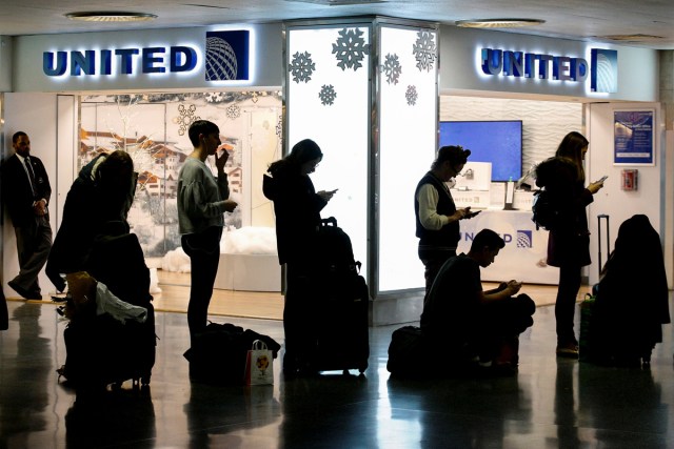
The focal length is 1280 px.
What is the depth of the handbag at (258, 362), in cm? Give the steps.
Edge pixels: (259, 339), (259, 385)
Real size ≈ 27.7 cm
Apparent size = 385 − 339 = 46 px
Distance from the camera = focal length × real size ÷ apparent size = 1280 × 27.7 ÷ 46 = 770.8 cm
